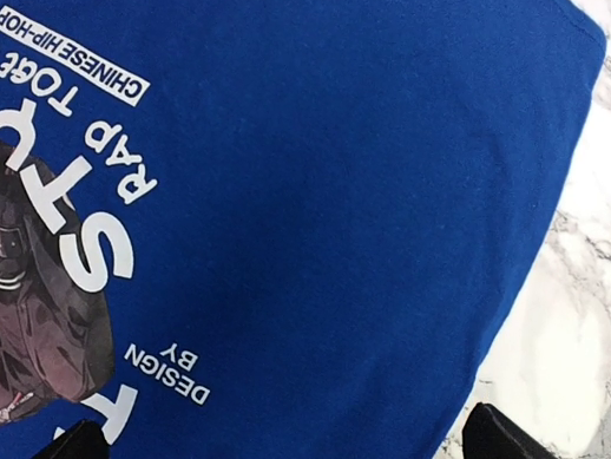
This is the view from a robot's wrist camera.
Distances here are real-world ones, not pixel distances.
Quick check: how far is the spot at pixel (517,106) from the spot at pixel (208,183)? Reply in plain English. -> I get 6.2 in.
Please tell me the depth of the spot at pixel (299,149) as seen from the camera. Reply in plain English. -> The camera is 6.3 in from the spot at pixel (299,149).
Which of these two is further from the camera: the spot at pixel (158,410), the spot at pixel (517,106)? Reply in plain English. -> My answer is the spot at pixel (517,106).
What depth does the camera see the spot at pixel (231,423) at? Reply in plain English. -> It's about 5.7 in away.
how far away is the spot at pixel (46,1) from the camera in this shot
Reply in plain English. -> Approximately 5.5 in.
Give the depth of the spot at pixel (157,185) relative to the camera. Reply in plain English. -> Looks like 5.8 in.
